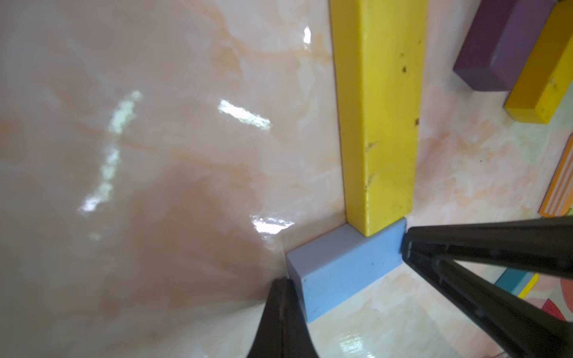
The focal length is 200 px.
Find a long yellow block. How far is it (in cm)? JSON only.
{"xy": [379, 29], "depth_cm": 6.0}
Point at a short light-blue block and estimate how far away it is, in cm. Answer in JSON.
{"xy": [333, 266], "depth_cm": 8.2}
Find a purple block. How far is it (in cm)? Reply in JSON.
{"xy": [508, 24], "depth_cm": 8.4}
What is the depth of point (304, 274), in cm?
7.8
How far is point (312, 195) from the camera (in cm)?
8.7
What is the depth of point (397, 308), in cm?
15.6
